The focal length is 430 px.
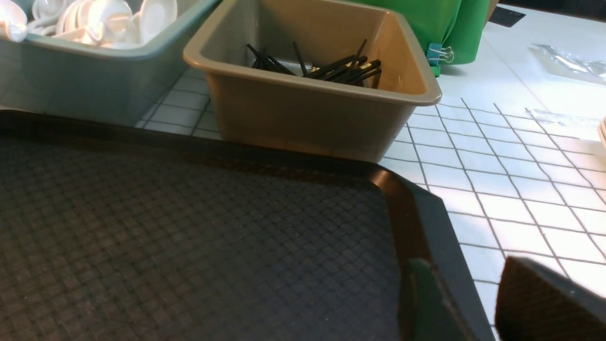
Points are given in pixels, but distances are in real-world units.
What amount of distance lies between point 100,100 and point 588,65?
2.796 feet

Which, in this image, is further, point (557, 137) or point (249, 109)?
point (557, 137)

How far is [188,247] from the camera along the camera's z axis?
0.296 metres

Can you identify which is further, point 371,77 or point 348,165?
point 371,77

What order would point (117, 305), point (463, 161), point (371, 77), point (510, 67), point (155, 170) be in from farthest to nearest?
point (510, 67) → point (371, 77) → point (463, 161) → point (155, 170) → point (117, 305)

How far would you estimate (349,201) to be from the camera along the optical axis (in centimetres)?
36.3

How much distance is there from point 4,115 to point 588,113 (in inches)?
28.40

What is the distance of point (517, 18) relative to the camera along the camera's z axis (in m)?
1.092

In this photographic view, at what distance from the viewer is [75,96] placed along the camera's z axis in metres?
0.389

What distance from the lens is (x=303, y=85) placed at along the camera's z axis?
35.5 centimetres

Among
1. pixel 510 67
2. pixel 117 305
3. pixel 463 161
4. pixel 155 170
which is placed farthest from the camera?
pixel 510 67

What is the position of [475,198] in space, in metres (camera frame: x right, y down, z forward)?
(0.157, 0.020, 0.414)

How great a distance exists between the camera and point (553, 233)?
385 millimetres

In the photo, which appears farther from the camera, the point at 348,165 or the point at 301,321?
the point at 348,165

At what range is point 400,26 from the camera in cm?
53.9

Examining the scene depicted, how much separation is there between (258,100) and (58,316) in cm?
22.1

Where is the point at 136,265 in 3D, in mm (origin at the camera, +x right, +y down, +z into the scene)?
(-113, 56, 277)

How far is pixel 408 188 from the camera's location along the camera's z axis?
0.363 metres

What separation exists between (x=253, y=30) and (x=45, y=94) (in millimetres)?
286

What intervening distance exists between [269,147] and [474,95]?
0.371m

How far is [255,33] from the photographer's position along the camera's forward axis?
592 millimetres

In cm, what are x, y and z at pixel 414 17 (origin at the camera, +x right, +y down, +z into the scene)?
(14.4, -22.6, 60.7)

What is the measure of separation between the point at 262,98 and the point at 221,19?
5.43 inches
